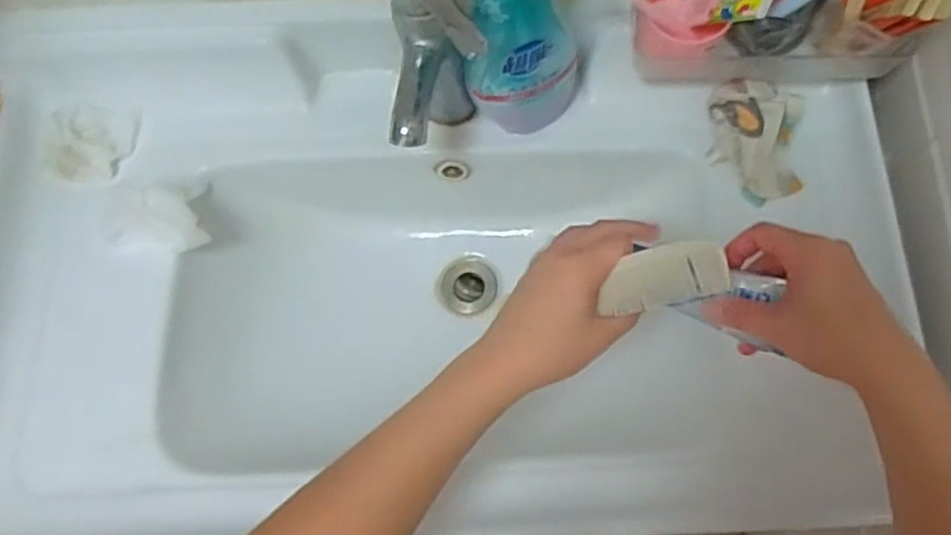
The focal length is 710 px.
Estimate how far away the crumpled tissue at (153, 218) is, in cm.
63.7
